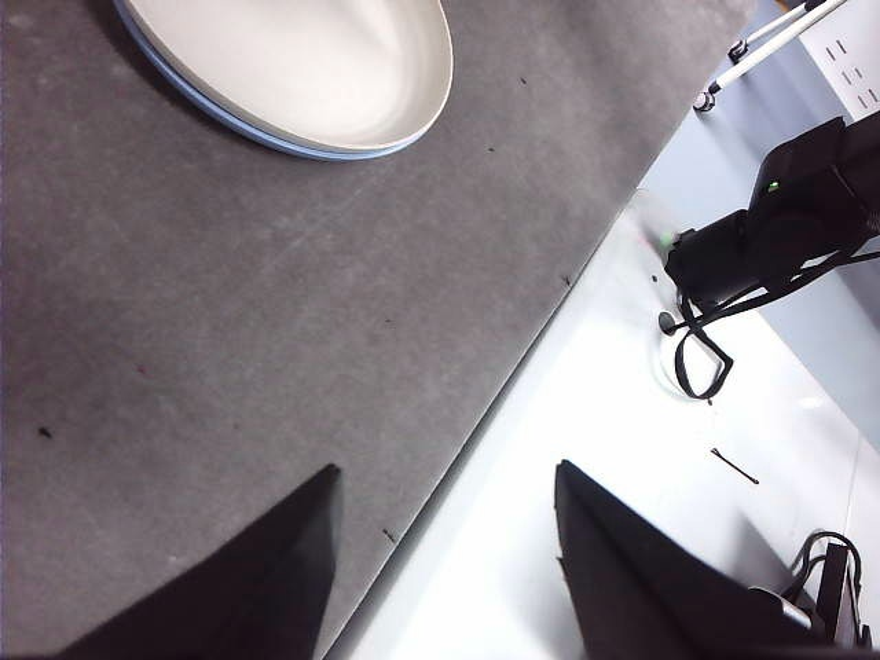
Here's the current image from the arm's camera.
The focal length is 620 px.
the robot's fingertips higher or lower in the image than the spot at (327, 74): Lower
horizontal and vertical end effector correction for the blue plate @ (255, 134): Left 10.2 centimeters, then up 5.3 centimeters
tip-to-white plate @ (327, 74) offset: Left 7.4 centimeters, then up 8.3 centimeters, then forward 29.7 centimeters
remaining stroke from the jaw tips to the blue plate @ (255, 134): 23.5 centimeters
